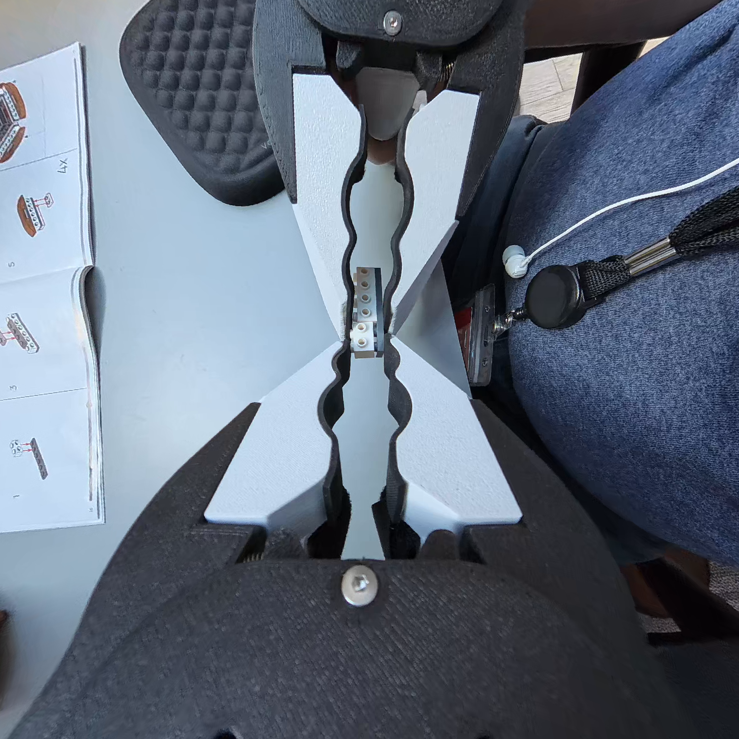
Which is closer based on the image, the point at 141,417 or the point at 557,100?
the point at 141,417

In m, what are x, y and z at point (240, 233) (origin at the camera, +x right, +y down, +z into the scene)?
(-0.094, -0.099, 0.226)

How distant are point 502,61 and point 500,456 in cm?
13.2

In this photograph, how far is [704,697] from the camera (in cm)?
19.3

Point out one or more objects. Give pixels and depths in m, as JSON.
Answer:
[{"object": "black badge reel", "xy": [560, 296], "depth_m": 0.149}, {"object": "blue garment", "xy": [619, 320], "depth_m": 0.137}, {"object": "open instruction booklet", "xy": [44, 280], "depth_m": 0.237}, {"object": "small lego assembly", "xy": [367, 310], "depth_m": 0.152}, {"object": "grey table", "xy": [200, 320], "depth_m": 0.224}, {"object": "white earbud", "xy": [514, 262], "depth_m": 0.176}]

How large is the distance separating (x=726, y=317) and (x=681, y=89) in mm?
103

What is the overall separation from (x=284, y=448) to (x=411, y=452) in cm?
3.2

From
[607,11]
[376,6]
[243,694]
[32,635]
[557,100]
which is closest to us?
[243,694]

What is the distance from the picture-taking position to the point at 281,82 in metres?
0.109

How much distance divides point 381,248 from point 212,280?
0.125 metres

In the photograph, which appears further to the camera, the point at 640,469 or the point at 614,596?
the point at 640,469

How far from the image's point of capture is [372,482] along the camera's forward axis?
197 millimetres

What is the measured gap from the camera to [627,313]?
5.30 inches

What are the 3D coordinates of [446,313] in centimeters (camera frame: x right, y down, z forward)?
(4.9, -3.6, 19.9)

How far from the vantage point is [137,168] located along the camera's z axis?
0.243 metres

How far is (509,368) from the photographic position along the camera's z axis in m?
0.227

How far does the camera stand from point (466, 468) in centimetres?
7.4

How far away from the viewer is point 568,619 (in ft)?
0.152
